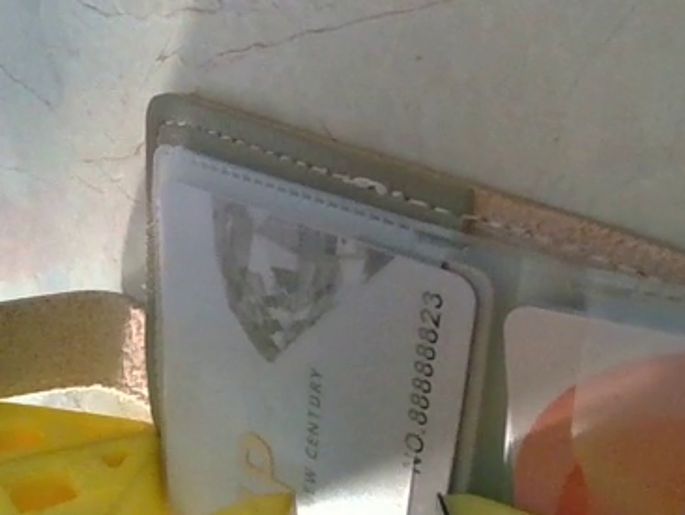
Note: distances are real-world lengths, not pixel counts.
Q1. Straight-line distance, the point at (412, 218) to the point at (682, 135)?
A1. ~0.033 metres.

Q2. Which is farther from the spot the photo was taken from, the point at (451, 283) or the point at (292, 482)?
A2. The point at (292, 482).

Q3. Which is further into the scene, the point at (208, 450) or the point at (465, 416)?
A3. The point at (208, 450).

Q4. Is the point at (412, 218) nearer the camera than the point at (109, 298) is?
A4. Yes.

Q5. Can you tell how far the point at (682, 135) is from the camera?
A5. ~0.069 metres.

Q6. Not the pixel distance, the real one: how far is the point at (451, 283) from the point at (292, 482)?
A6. ~0.042 metres.

